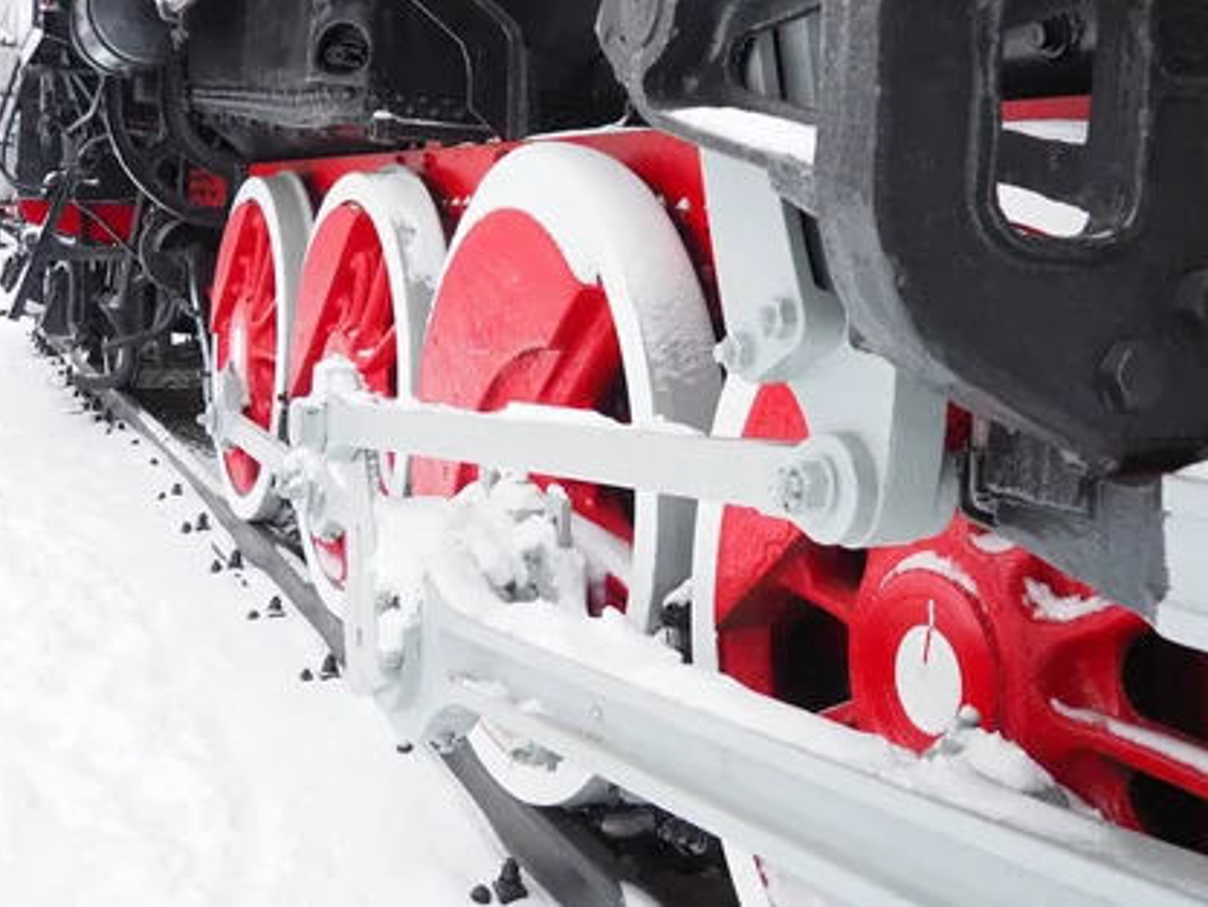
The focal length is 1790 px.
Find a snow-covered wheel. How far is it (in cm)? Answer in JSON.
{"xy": [572, 346], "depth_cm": 363.3}
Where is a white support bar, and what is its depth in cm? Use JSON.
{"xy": [572, 447], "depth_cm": 282.0}
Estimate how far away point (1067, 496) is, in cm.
210.9
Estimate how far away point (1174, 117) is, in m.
2.03
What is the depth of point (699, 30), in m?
2.36
